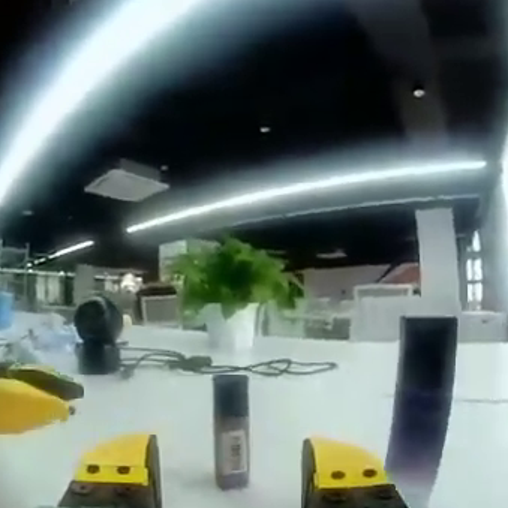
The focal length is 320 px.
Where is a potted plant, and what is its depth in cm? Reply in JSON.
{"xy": [230, 277], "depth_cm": 82.7}
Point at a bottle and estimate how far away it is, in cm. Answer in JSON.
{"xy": [233, 432], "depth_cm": 19.0}
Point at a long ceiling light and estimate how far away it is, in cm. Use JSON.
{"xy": [102, 53], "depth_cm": 175.6}
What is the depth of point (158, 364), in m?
0.619
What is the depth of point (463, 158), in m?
2.876
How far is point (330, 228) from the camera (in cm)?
494.2
